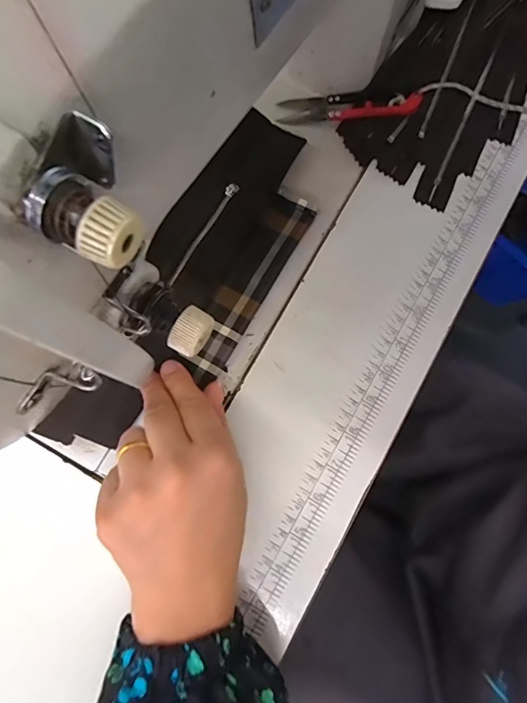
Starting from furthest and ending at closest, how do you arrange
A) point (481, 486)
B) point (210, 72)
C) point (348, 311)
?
1. point (481, 486)
2. point (348, 311)
3. point (210, 72)

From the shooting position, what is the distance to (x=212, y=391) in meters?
0.286

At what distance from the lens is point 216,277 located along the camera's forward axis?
31.2cm

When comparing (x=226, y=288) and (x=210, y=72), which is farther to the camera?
(x=226, y=288)

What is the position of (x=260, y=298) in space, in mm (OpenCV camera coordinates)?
(-2, -38, 310)

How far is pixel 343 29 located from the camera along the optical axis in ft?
0.962

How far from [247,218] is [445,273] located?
0.152 m

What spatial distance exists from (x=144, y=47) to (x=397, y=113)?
0.901 ft

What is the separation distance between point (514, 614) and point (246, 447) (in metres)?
0.185

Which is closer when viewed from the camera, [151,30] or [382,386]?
[151,30]

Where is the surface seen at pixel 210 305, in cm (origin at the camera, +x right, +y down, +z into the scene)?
(-3.7, -3.3, 30.9)

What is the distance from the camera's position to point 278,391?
1.006ft

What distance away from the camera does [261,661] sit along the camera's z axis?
24.0 centimetres

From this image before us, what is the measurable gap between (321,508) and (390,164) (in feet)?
0.846

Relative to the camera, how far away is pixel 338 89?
0.336 meters

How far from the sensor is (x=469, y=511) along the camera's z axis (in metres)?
0.402

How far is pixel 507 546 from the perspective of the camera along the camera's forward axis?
0.302 m

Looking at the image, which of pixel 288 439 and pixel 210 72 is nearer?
pixel 210 72

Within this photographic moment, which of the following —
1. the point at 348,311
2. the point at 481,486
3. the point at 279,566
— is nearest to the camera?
the point at 279,566

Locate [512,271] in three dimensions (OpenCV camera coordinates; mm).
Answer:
(447, -143, 783)

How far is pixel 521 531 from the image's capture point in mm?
295

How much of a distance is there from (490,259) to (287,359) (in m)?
0.655

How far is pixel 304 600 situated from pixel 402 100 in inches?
14.23
